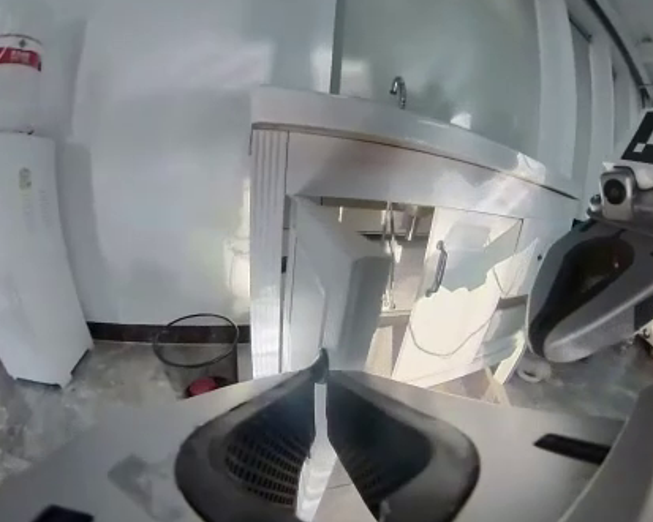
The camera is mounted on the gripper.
Comparing the sink at x=356, y=122 and the point at x=230, y=299, the smaller distance from the camera belongs to the sink at x=356, y=122.
The direct distance between the point at x=490, y=114 and the sink at x=356, y=122 works out to 1.32 m.
Ranking the point at x=203, y=94 and the point at x=490, y=114 by depth, the farther comes out as the point at x=490, y=114.
Of the point at x=334, y=187 and the point at x=108, y=128, the camera is farther from the point at x=108, y=128.
From where the picture was taken, the point at x=437, y=136 is about 0.35 m away.
The point at x=122, y=103 has a depth from the camera of 0.54 m.
The Euclidean distance from the point at x=437, y=136 to the point at x=203, y=94 measures 0.71 m.
